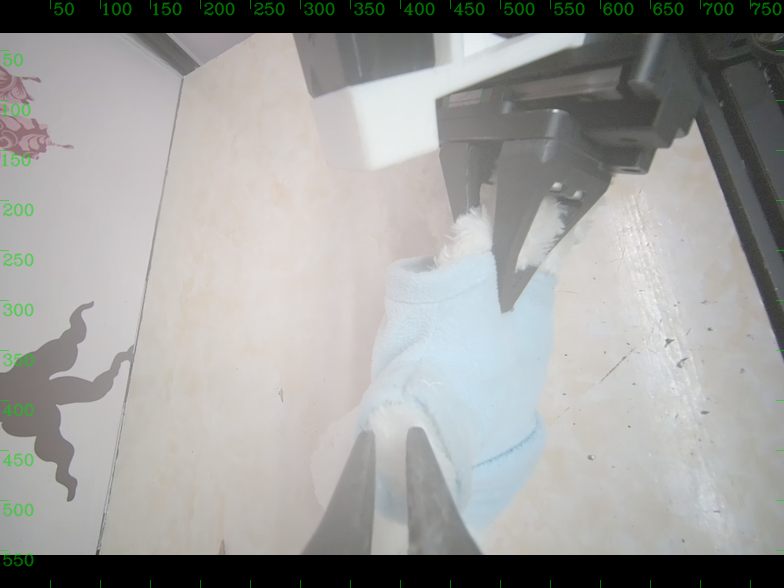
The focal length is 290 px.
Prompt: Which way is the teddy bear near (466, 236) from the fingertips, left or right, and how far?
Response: About 40 mm right, I think.

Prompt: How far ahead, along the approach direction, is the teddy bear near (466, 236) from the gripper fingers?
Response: It's 73 mm.

